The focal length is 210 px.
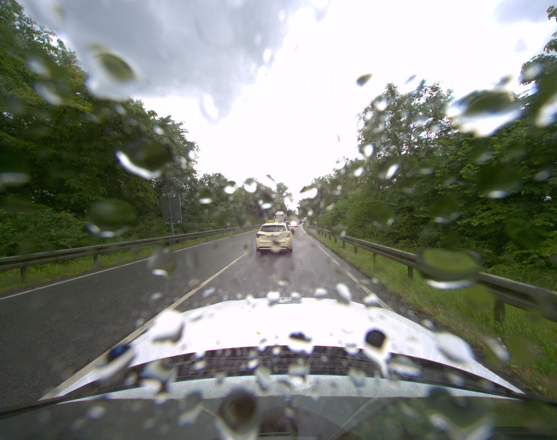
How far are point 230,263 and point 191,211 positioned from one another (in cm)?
1769

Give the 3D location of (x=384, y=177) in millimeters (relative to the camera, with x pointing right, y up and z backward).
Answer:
(8066, 3246, -16481)

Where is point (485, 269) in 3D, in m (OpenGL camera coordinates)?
(5.90, -1.46, -6.04)

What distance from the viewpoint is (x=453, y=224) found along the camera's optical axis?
7.59 m

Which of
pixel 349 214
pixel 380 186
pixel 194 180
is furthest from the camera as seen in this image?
pixel 194 180

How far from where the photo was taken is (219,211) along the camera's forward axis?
96.4ft

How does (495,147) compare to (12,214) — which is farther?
(12,214)

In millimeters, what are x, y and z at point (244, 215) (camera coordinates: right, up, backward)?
(-8559, 769, -46561)

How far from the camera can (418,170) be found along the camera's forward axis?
430 inches

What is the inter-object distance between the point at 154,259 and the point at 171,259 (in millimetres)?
721

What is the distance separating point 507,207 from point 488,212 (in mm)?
430

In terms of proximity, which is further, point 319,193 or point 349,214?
point 319,193

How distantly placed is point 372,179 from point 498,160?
39.9ft

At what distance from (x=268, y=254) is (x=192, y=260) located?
10.3 feet

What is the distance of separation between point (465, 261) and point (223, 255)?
9.27 meters

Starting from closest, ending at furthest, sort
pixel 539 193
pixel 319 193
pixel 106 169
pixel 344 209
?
pixel 539 193, pixel 106 169, pixel 344 209, pixel 319 193

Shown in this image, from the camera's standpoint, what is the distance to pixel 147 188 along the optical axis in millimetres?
13331

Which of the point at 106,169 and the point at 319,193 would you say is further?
the point at 319,193

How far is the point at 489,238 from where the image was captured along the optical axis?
22.4 ft

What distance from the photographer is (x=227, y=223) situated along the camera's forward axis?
27656mm

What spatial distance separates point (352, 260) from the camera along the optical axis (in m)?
7.20

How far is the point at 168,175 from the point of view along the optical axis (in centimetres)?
1470

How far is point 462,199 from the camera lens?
7389 millimetres
